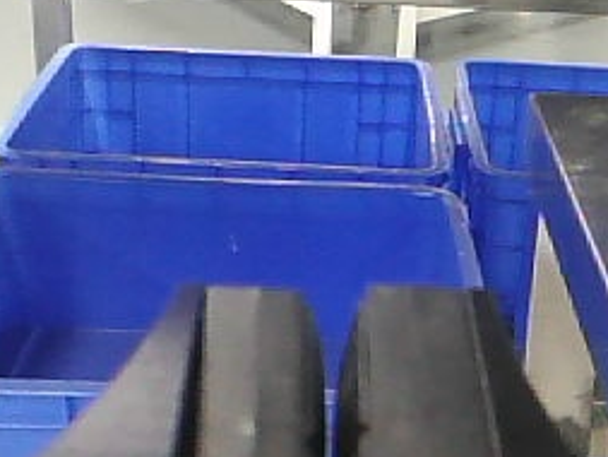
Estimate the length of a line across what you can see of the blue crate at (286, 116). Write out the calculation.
Actual size ≈ 40.2 cm
Edge pixels: (19, 106), (446, 122)
Size in the image = √((446 − 19)² + (122 − 106)²) = 427 px
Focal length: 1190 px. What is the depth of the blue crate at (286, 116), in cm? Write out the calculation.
Distance = focal length × actual size / size in the image = 1190 × 40.2 / 427 = 112.0 cm
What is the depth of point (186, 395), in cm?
9.8
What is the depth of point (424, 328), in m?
0.107
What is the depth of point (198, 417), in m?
0.098
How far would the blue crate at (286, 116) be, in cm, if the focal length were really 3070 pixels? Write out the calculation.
Distance = focal length × actual size / size in the image = 3070 × 40.2 / 427 = 289.0 cm
